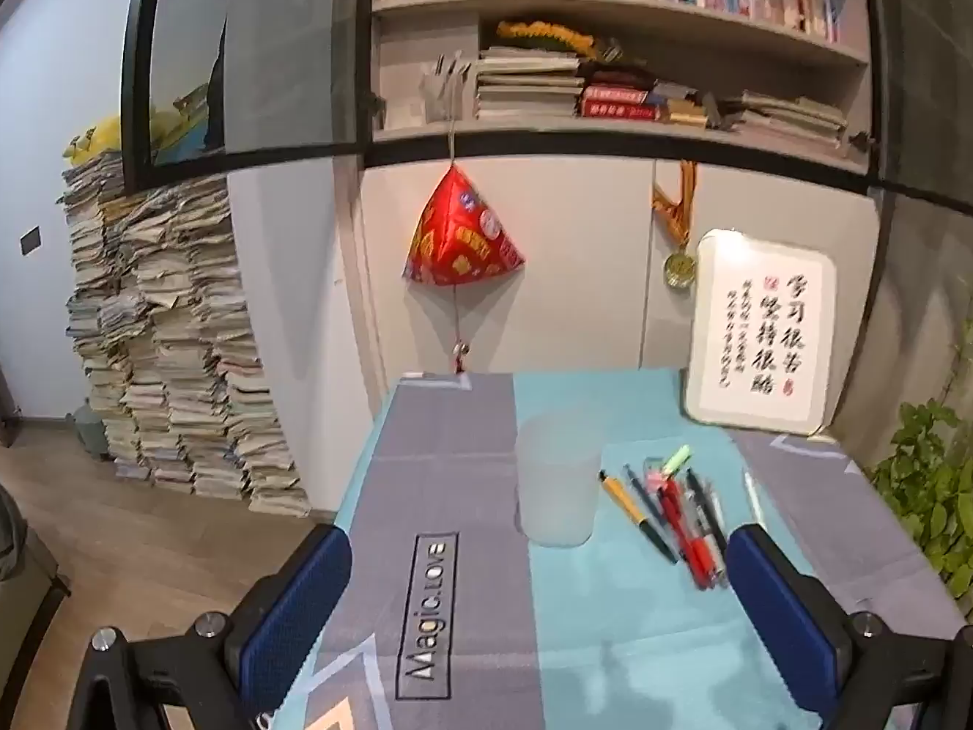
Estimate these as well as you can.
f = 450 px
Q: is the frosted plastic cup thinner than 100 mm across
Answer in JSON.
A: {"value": true}
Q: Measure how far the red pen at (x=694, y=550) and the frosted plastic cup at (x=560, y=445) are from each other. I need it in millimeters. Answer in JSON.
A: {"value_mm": 150}
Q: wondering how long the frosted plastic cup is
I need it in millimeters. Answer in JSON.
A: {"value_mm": 117}
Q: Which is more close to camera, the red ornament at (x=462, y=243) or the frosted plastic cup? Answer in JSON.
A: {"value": "frosted plastic cup"}
